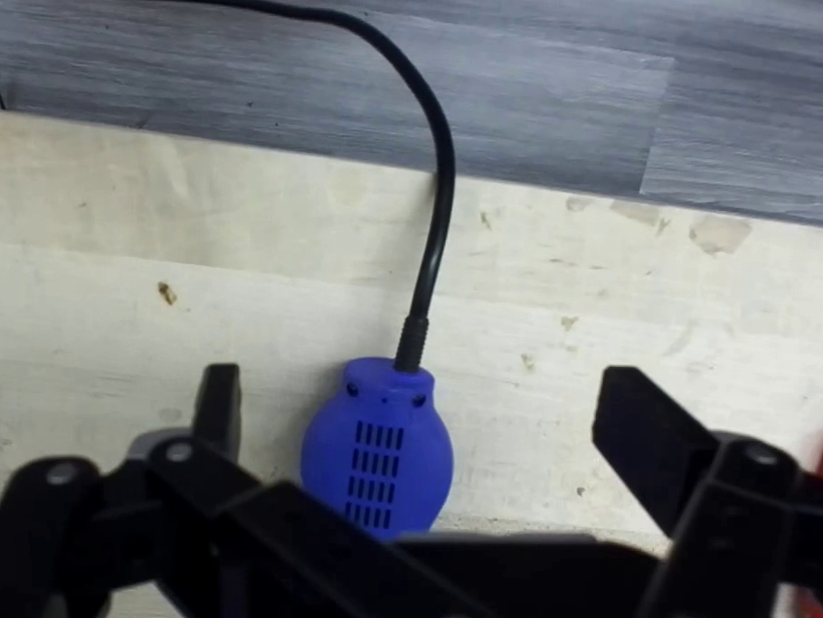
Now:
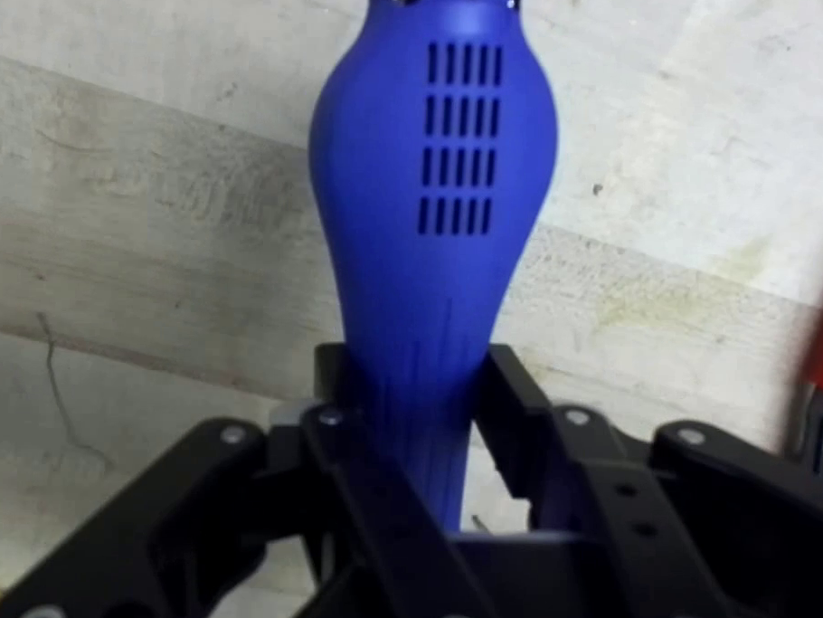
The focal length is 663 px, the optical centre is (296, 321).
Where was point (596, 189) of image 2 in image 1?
[579, 491]
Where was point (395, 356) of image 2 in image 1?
moved
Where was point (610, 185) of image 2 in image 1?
[591, 486]
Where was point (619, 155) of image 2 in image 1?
[592, 463]
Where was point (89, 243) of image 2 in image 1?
hidden
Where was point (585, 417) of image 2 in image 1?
on the gripper
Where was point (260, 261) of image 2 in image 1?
hidden
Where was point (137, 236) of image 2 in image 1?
hidden
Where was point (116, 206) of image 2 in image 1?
hidden
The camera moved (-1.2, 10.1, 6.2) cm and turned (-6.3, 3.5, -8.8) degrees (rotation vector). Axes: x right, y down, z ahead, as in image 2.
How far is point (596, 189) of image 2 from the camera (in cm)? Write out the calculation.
Match in image 1: (579, 491)
Lens distortion: small
With the camera's turn undone = (579, 491) rotated by (6.3, -3.5, 8.8) degrees = (504, 449)
Disparity in y = 449 - 189 = 260 px
Pixels from centre = 449 - 321 = 128 px
Depth = (focal length × move down - pixels from centre × move ahead) / disparity = (663 × 10.1 - 128 × 6.2) / 260 = (6696.3 - 793.6) / 260 = 5902.7 / 260 = 22.7 cm
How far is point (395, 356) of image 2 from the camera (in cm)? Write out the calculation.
Match in image 1: it moved, so can't triangulate
Depth by eye ≈ 14.8 cm
